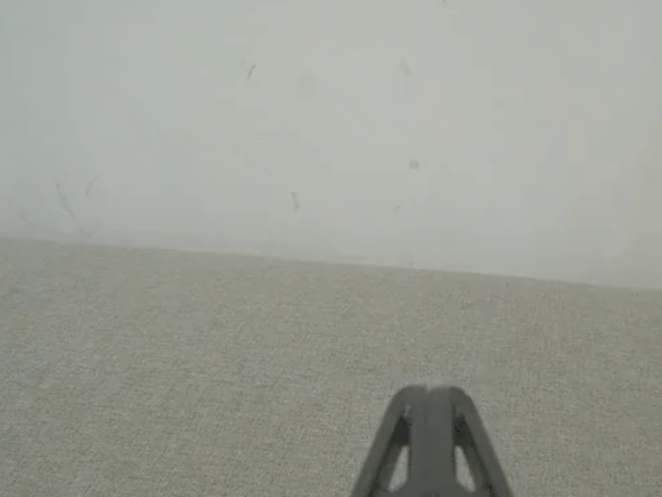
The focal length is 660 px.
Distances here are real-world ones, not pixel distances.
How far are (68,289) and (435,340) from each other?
0.894 ft

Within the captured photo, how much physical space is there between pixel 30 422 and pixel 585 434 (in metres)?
0.30

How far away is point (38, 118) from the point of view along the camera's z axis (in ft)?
2.42

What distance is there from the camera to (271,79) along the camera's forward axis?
2.120 feet

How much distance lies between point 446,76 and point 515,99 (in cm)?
6.6

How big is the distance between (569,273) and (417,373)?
0.33m

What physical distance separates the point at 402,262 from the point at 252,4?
279mm

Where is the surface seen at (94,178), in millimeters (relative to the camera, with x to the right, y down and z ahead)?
(-246, -71, 753)

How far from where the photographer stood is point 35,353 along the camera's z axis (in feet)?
1.41

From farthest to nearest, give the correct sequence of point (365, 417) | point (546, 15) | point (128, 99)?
1. point (128, 99)
2. point (546, 15)
3. point (365, 417)

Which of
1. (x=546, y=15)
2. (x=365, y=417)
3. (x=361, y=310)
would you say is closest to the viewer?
(x=365, y=417)

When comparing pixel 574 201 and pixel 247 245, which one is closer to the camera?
pixel 574 201

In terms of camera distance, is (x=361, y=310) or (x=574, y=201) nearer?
(x=361, y=310)

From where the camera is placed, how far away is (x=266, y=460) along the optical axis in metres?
0.33

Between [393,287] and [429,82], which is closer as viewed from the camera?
[393,287]

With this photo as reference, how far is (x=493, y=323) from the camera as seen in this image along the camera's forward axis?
0.44 meters

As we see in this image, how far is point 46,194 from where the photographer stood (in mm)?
778

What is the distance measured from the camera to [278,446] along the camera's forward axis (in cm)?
33.9

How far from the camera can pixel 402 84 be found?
61.5 cm

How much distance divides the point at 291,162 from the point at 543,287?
0.985ft

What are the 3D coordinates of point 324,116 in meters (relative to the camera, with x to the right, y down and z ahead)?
(-0.003, -0.123, 0.649)

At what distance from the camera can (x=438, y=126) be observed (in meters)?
0.62

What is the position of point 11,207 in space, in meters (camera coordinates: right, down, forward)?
(-0.351, -0.042, 0.800)
